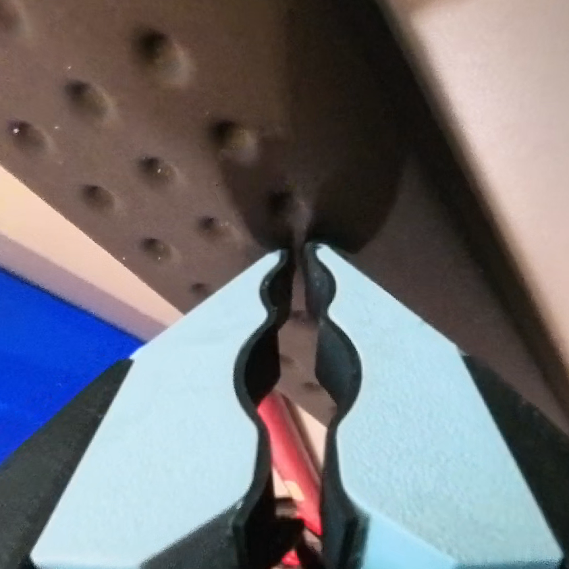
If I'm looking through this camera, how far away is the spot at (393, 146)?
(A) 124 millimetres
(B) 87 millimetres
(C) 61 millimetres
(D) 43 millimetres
A
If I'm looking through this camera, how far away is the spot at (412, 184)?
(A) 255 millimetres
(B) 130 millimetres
B
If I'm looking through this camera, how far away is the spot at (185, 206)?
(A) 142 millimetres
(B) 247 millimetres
A
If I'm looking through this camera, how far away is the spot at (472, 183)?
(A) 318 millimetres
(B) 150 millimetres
B
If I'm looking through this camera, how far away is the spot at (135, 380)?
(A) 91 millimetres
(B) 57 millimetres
A
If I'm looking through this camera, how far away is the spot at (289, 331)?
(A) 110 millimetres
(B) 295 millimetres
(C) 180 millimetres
C
